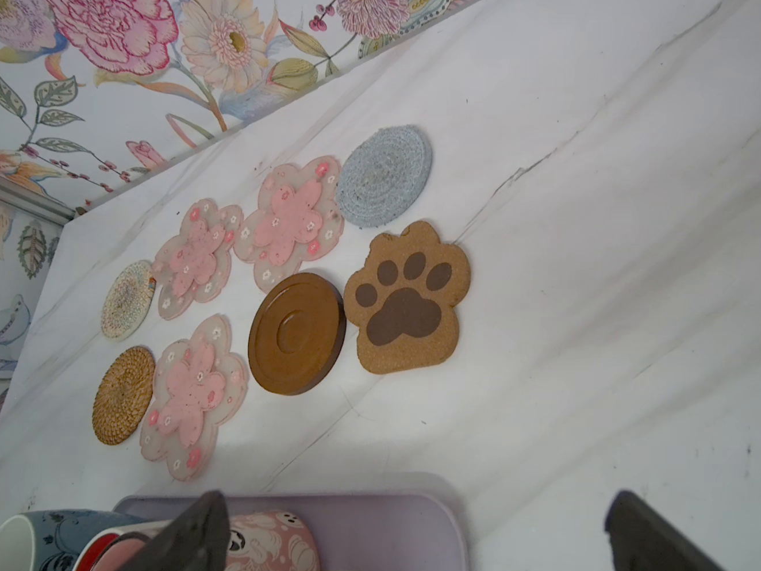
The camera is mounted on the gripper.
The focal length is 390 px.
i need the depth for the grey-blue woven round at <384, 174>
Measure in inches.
approx. 14.9 inches
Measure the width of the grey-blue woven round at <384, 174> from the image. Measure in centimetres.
approx. 10.7 centimetres
